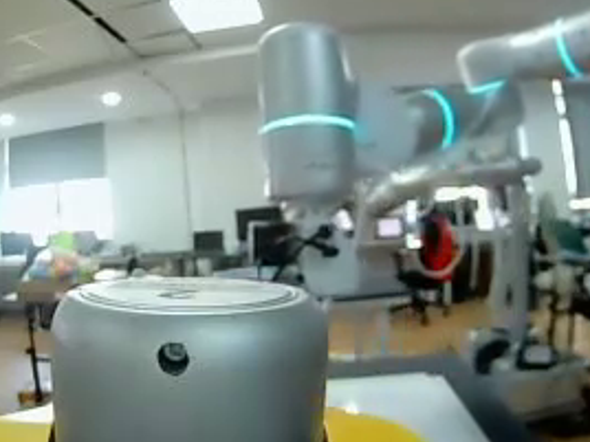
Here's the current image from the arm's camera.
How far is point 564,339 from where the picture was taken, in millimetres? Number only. 2602
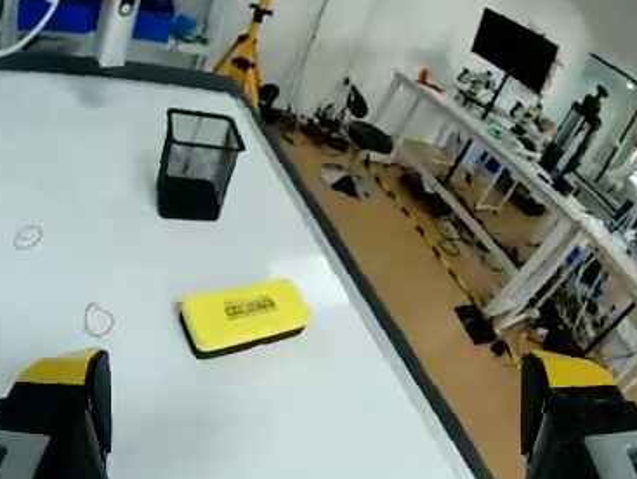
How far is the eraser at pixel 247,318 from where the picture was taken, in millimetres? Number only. 292
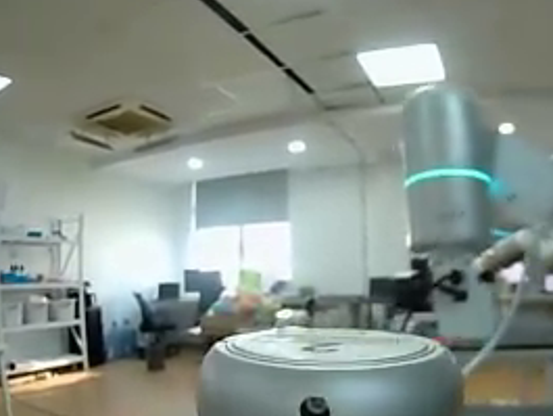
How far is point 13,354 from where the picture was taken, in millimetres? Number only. 3963
